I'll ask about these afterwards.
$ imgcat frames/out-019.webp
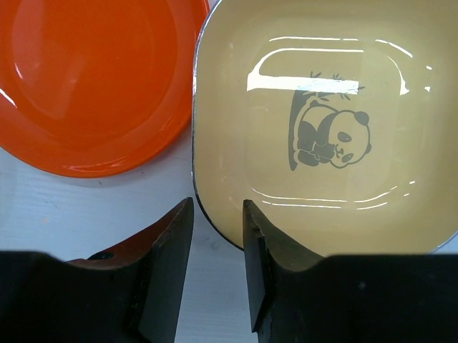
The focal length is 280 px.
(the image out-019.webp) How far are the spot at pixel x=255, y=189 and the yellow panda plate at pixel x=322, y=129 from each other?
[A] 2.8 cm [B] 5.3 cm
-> [B] 5.3 cm
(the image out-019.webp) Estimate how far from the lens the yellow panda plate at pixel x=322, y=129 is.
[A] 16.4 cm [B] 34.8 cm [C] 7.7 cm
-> [A] 16.4 cm
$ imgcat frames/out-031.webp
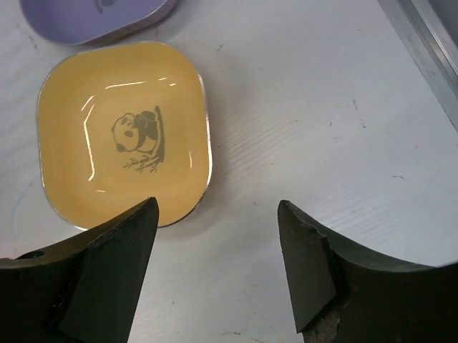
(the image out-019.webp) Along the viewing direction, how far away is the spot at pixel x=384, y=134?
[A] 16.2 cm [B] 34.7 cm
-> [A] 16.2 cm
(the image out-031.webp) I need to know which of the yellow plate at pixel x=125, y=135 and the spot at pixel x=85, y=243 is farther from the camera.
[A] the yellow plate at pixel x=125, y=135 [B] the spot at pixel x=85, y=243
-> [A] the yellow plate at pixel x=125, y=135
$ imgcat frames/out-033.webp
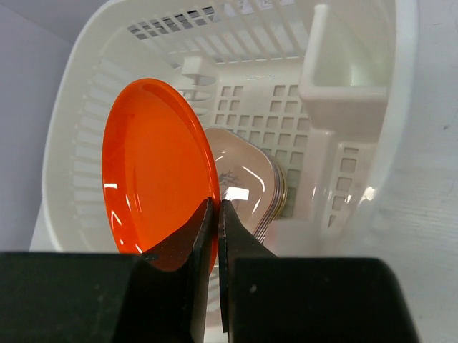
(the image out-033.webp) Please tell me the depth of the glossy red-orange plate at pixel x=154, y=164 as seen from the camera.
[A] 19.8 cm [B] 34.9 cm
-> [A] 19.8 cm
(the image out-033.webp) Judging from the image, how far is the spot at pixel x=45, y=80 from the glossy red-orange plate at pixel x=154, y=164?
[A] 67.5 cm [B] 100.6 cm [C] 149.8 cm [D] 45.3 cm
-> [A] 67.5 cm
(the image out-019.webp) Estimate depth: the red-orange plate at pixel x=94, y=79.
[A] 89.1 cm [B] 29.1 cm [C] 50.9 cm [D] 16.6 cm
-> [D] 16.6 cm
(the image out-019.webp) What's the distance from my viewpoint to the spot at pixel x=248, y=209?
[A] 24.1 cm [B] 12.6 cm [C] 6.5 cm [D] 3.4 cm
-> [B] 12.6 cm
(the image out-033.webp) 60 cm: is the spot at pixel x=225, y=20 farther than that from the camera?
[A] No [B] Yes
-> [A] No
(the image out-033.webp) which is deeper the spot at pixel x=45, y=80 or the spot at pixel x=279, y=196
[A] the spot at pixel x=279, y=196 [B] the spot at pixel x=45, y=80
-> [B] the spot at pixel x=45, y=80
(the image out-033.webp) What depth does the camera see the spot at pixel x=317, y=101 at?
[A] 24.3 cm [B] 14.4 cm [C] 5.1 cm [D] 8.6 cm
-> [A] 24.3 cm
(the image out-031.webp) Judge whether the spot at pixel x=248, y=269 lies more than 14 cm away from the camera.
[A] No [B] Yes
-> [B] Yes
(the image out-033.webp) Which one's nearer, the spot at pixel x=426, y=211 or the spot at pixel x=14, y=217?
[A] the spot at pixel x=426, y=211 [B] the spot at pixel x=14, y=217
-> [A] the spot at pixel x=426, y=211
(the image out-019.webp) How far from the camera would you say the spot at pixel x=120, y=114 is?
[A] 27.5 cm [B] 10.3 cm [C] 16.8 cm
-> [C] 16.8 cm
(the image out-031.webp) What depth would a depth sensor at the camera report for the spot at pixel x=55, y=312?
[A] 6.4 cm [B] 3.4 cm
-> [A] 6.4 cm
